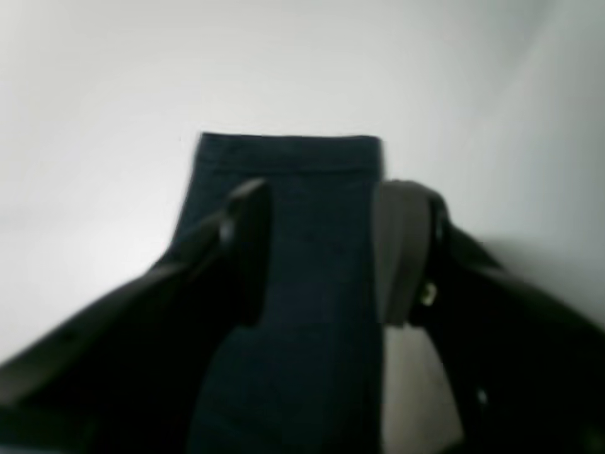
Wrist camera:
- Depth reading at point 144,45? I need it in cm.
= 22.5
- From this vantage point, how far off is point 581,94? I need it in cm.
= 18.3
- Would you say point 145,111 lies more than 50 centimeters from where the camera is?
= no
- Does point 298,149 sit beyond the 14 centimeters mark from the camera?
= yes
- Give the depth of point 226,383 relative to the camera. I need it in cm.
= 17.3
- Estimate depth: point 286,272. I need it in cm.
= 18.4
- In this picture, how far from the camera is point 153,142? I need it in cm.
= 20.8
